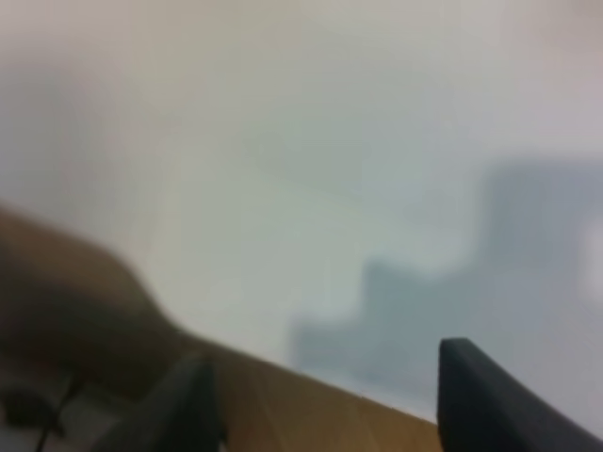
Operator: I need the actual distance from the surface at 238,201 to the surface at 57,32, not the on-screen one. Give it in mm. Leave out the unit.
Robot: 134
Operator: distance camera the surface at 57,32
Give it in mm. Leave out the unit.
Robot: 313
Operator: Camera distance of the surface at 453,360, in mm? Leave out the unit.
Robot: 107
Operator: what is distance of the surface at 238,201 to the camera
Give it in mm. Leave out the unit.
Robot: 312
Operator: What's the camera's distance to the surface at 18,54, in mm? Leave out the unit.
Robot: 310
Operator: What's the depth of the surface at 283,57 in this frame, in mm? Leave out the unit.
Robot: 323
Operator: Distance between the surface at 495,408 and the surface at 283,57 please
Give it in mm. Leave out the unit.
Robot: 267
